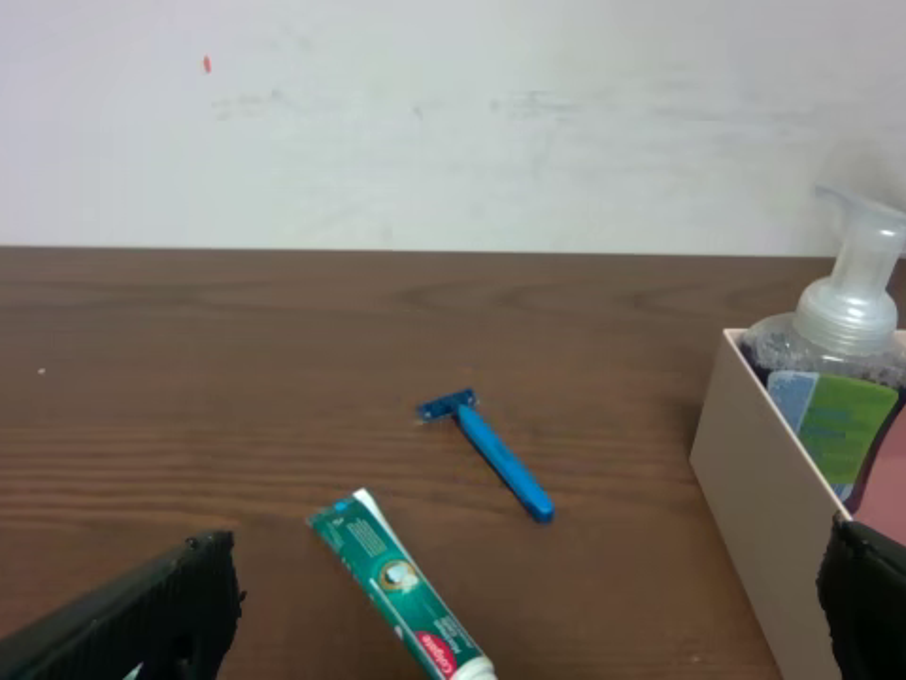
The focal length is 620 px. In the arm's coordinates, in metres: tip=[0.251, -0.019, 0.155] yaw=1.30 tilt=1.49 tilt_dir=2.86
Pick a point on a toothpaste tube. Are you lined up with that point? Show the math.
Toothpaste tube: pixel (352, 526)
Going straight down, the gripper lands: below the picture
Error right in the picture ~ -0.068 m
Error up in the picture ~ 0.146 m
Picture right, in the arm's axes = (cos(yaw), sin(yaw)) = (cos(1.30), sin(1.30)) = (0.267, 0.964)
Picture up, in the arm's axes = (-sin(yaw), cos(yaw)) = (-0.964, 0.267)
Move = error right * picture right + error up * picture up = -0.068 * (0.267, 0.964) + 0.146 * (-0.964, 0.267) = (-0.159, -0.027) m
New position = tip + move = (0.251, -0.019) + (-0.159, -0.027) = (0.092, -0.046) m
Length of the move = sqrt((-0.159)**2 + (-0.027)**2) = 0.161 m
Lined up (within 0.02 m)? 0.161 >= 0.02, so no
